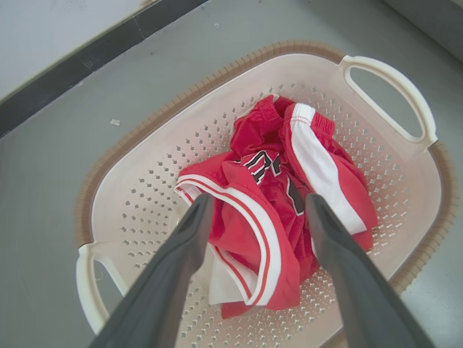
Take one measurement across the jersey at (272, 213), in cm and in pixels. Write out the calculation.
Actual span ≈ 17.5 cm
Edge pixels: (225, 152), (316, 270)
Span in pixels = √((316 - 225)² + (270 - 152)²) = 149 px
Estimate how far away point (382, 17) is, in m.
0.457
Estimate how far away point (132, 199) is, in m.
0.238
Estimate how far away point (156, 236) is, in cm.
27.8
